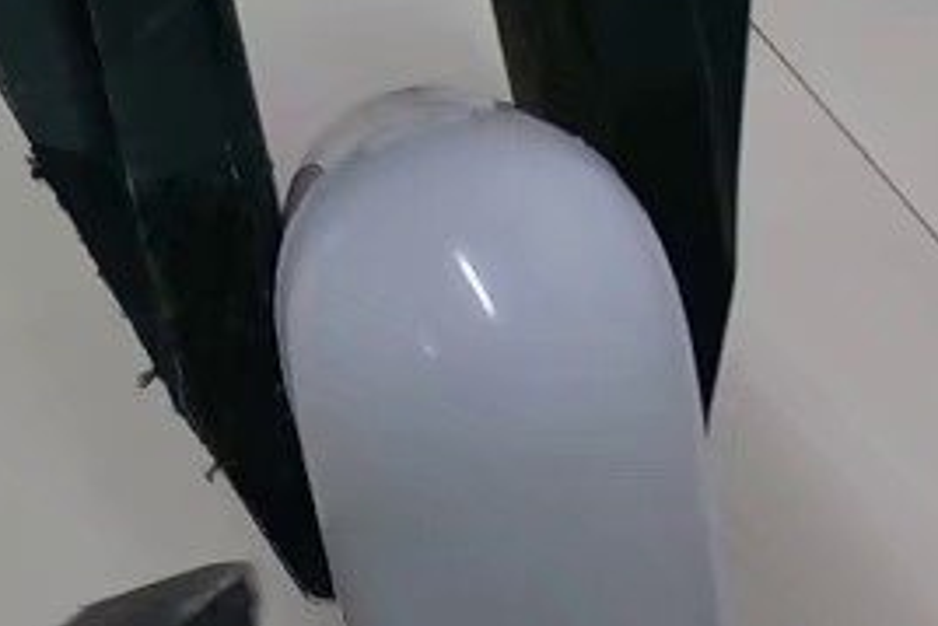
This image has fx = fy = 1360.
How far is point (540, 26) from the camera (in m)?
0.109
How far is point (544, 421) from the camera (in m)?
0.077
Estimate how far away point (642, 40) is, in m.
0.102
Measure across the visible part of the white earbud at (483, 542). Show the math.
Real span ≈ 2.4 cm
Opposite edges: (337, 577), (705, 490)
Span in pixels = sqrt((705 - 337)^2 + (577 - 490)^2) = 378 px
